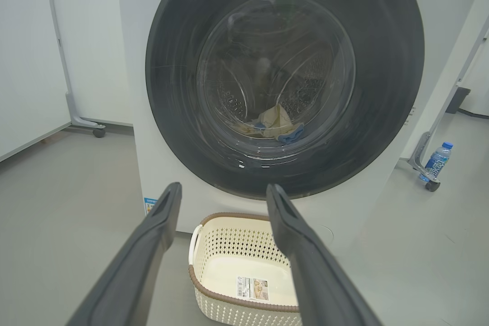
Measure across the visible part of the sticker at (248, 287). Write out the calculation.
True size ≈ 7.6 cm
Edges: (237, 286), (267, 290)
Apparent size = √((267 - 237)² + (290 - 286)²) = 30 px
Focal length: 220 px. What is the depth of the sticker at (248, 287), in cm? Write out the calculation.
Depth = focal length · true size / apparent size = 220 · 7.6 / 30 = 55.7 cm
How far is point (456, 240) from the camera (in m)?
0.733
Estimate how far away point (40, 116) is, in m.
1.012
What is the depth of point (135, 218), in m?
0.717
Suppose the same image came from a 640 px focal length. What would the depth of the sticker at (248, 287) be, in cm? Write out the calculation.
Depth = focal length · true size / apparent size = 640 · 7.6 / 30 = 162.1 cm
